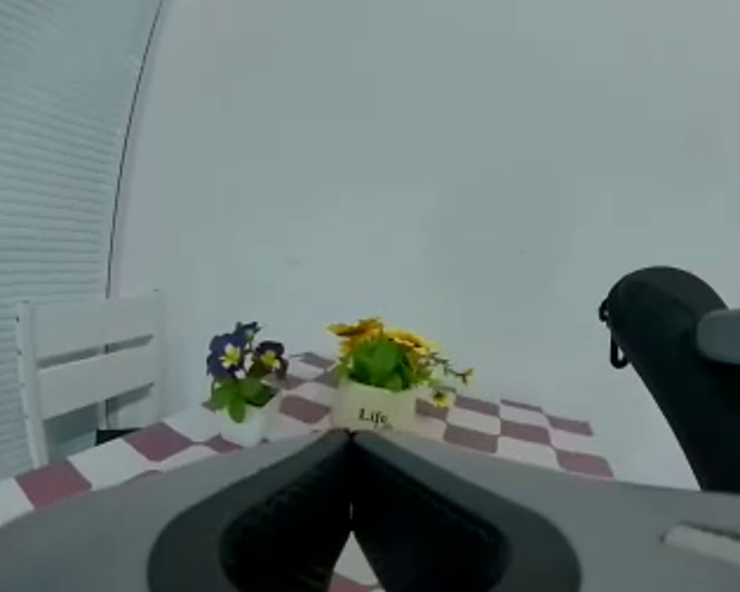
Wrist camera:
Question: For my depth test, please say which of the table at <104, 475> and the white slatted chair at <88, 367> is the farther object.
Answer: The white slatted chair

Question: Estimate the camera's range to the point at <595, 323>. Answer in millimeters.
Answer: 651 millimeters

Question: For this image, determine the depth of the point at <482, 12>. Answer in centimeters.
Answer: 64.1 centimeters

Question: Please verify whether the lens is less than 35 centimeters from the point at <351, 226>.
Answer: No

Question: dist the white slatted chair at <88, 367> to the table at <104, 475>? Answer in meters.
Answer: 0.474 meters

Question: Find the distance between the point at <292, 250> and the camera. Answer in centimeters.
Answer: 82.1 centimeters

